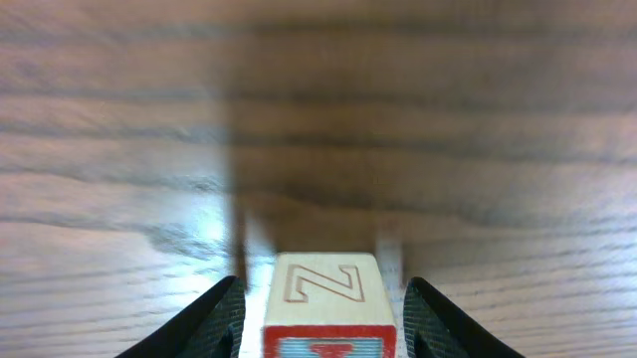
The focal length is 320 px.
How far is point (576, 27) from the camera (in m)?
0.080
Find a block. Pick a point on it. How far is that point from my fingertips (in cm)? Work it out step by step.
Where the fingertips would meet: pixel (317, 293), depth: about 9.5 cm
Block: pixel (328, 314), depth: about 7.1 cm
Forward = object depth - fingertip depth = 7.1 - 9.5 = -2.4 cm
Right of the fingertips: about 0.3 cm
Down from the fingertips: about -0.4 cm
Distance = sqrt(forward^2 + right^2 + down^2) = sqrt((-2.4)^2 + 0.3^2 + (-0.4)^2) = 2.5 cm
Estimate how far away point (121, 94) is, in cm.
8.3
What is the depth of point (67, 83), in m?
0.082
